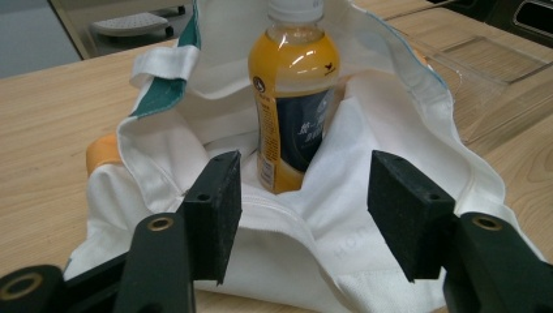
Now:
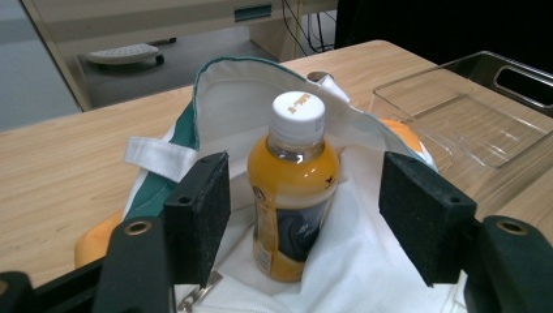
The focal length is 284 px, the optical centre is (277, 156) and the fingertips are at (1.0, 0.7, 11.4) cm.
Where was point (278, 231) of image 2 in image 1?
[279, 131]
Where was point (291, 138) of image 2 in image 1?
[289, 15]
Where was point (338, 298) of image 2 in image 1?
[339, 200]
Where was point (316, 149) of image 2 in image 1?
[315, 33]
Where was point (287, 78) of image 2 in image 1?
out of view
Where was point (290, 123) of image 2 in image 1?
out of view
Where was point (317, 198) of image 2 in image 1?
[317, 85]
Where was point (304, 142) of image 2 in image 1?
[302, 20]
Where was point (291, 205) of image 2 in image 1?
[290, 92]
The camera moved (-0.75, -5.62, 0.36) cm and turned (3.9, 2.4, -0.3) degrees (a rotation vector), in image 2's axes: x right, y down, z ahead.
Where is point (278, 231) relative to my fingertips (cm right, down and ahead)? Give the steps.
In image 1: (279, 131)
Lens distortion: small
Without the rotation = (279, 131) rotated by (-3.9, -2.4, 0.3) degrees = (267, 150)
Disparity in y = 150 - 231 = -81 px
Pixels from centre = 150 - 156 = -6 px
Depth = (focal length * move down - pixels from centre * move ahead) / disparity = (284 * (-5.62) - (-6) * 0.36) / (-81) = (-1596.08 - (-2.16)) / (-81) = -1593.92 / (-81) = 19.7 cm
Right of the camera = (x - centre x) * depth / focal length = (278 - 277) * 19.7 / 284 = 0.1 cm
Down from the camera = (y - centre y) * depth / focal length = (231 - 156) * 19.7 / 284 = 5.2 cm
From the fingertips = (right, down, depth) - fingertips = (0.1, 5.2, 19.7) - (1.0, 0.7, 11.4) = (-0.9, 4.5, 8.3) cm
Is that point where the fingertips would close? no
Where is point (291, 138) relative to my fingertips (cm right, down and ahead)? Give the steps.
In image 1: (289, 15)
Lens distortion: small
Without the rotation = (289, 15) rotated by (-3.9, -2.4, 0.3) degrees = (278, 38)
Disparity in y = 38 - 138 = -100 px
Pixels from centre = 38 - 156 = -118 px
Depth = (focal length * move down - pixels from centre * move ahead) / disparity = (284 * (-5.62) - (-118) * 0.36) / (-100) = (-1596.08 - (-42.48)) / (-100) = -1553.6 / (-100) = 15.5 cm
Right of the camera = (x - centre x) * depth / focal length = (291 - 277) * 15.5 / 284 = 0.8 cm
Down from the camera = (y - centre y) * depth / focal length = (138 - 156) * 15.5 / 284 = -1.0 cm
From the fingertips = (right, down, depth) - fingertips = (0.8, -1.0, 15.5) - (1.0, 0.7, 11.4) = (-0.2, -1.7, 4.1) cm
Is that point where the fingertips would close? no
